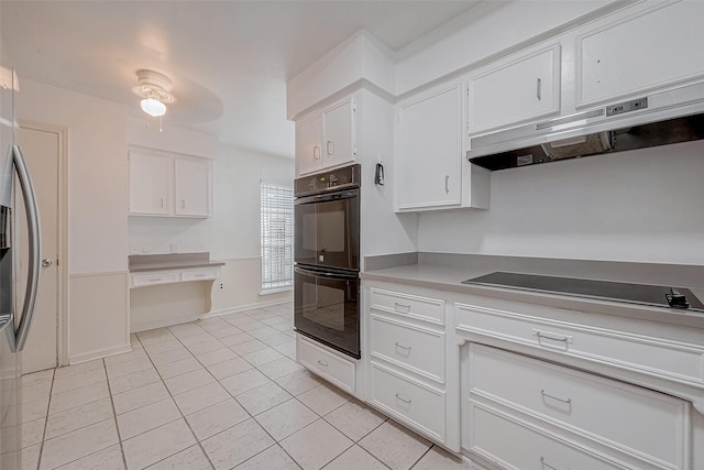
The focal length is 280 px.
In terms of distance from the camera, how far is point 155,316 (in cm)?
363

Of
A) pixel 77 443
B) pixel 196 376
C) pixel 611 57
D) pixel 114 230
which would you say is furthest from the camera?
pixel 114 230

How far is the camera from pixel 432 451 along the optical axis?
1.56 m

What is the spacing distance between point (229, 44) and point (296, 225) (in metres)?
1.40

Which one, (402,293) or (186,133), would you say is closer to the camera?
(402,293)

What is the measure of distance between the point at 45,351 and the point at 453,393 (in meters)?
3.43

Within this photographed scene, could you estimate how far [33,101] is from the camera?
2434 millimetres

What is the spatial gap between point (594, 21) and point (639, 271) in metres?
1.24

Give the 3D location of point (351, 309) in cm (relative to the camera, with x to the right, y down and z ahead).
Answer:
(0, 51, 193)

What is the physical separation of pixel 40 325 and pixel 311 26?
11.1 feet

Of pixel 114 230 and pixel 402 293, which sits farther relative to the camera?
pixel 114 230

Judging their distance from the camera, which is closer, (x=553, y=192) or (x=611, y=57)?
(x=611, y=57)

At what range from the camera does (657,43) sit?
1207mm

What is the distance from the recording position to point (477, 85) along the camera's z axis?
1703 mm

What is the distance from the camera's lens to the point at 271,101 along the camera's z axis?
9.48 feet

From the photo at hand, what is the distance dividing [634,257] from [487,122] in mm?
1034

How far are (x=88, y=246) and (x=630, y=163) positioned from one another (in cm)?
419

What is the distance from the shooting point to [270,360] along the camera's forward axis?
8.80 feet

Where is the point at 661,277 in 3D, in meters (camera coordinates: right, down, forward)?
(1.50, 0.21, 1.37)

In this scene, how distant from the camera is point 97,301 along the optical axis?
9.05 feet

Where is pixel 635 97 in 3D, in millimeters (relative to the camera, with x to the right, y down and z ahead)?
(1253, -608, 1249)

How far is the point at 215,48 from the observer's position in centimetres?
206

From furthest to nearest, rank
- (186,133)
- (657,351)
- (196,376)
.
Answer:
(186,133), (196,376), (657,351)
